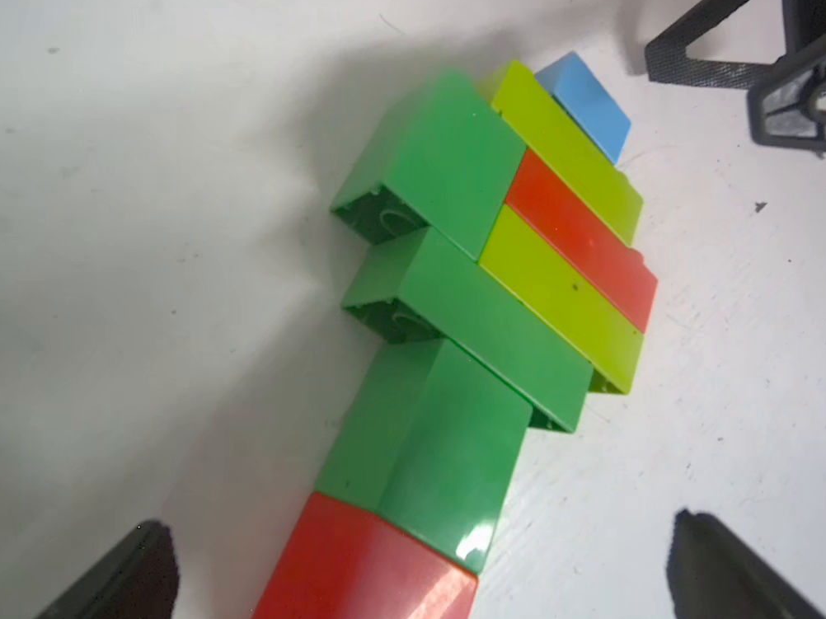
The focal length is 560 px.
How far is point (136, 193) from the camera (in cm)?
12.6
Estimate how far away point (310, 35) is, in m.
0.156
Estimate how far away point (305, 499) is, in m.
0.138
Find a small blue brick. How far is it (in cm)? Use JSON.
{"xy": [569, 79], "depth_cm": 17.3}
